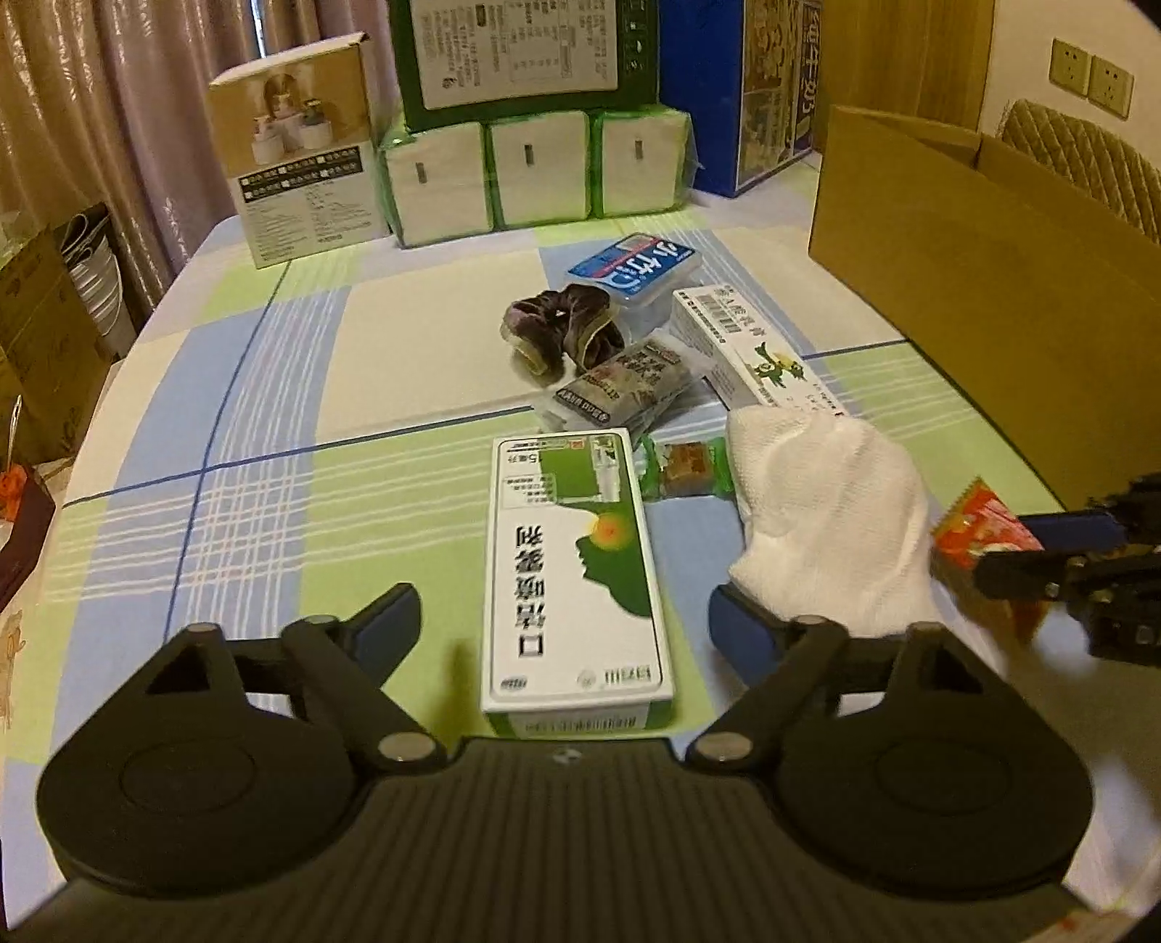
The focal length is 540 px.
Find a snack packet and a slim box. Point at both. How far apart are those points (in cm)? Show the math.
Snack packet: pixel (679, 469), depth: about 23.2 cm
Slim box: pixel (574, 656), depth: about 15.5 cm
Difference across the image: about 7.2 cm
Depth difference = 23.2 - 15.5 = 7.7 cm
Distance = sqrt(difference across the image^2 + depth difference^2) = sqrt(7.2^2 + 7.7^2) = 10.5 cm
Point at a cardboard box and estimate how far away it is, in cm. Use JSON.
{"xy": [1009, 276], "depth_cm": 21.0}
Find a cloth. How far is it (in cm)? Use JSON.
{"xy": [832, 502], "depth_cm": 17.9}
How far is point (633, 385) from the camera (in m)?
0.257
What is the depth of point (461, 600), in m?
0.205
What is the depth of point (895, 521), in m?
0.176
